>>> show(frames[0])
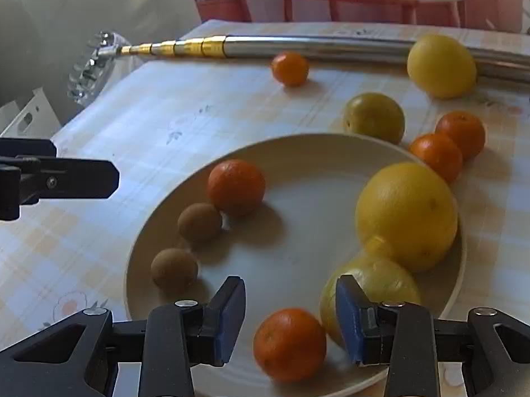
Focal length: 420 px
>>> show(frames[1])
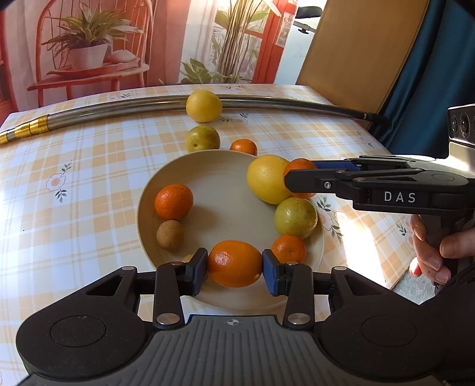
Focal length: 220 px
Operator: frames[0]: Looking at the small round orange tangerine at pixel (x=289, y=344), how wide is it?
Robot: From the image, the width of the small round orange tangerine at pixel (x=289, y=344) is estimated at 3.2 cm.
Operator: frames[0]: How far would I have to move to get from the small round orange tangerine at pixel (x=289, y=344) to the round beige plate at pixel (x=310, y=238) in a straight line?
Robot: The Euclidean distance from the small round orange tangerine at pixel (x=289, y=344) to the round beige plate at pixel (x=310, y=238) measures 9.7 cm.
